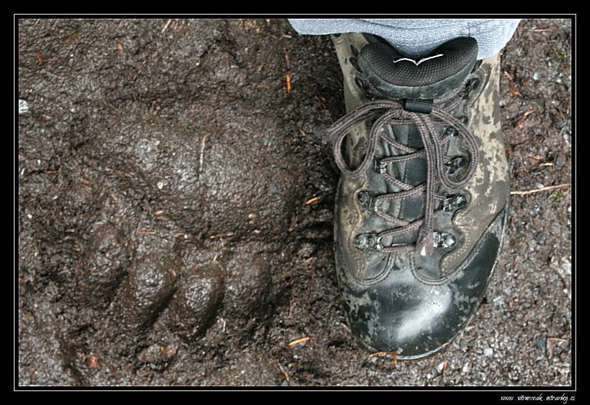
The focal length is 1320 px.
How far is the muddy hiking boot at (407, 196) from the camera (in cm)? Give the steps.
Opposite edges: (378, 38), (397, 356)
Real size ≈ 19.4 cm
Apparent size = √((397 − 378)² + (356 − 38)²) = 319 px
Depth = focal length × real size / apparent size = 1320 × 19.4 / 319 = 80.3 cm
